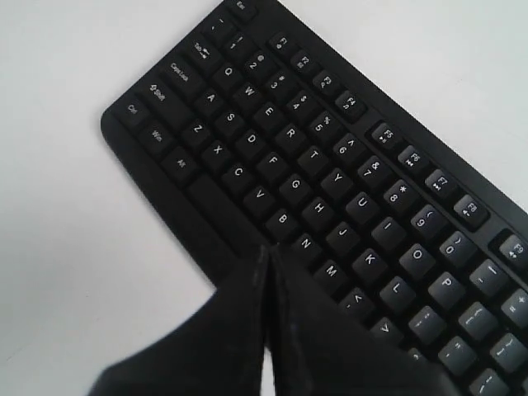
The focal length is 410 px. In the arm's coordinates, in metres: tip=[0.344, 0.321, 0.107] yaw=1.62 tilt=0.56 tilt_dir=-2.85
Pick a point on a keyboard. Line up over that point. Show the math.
Keyboard: pixel (256, 139)
Where the gripper would land: (289, 277)
Gap right in the image ~ -0.020 m
Gap up in the image ~ 0.078 m
Image right, in the arm's axes = (cos(yaw), sin(yaw)) = (cos(1.62), sin(1.62)) = (-0.049, 0.999)
Image up, in the arm's axes = (-sin(yaw), cos(yaw)) = (-0.999, -0.049)
Move = gap right * image right + gap up * image up = -0.020 * (-0.049, 0.999) + 0.078 * (-0.999, -0.049) = (-0.077, -0.024) m
Goal = tip + move = (0.344, 0.321) + (-0.077, -0.024) = (0.267, 0.297) m
Distance to move = sqrt((-0.077)**2 + (-0.024)**2) = 0.081 m
Lined up to begin with (within 0.02 m)? 0.081 >= 0.02, so no
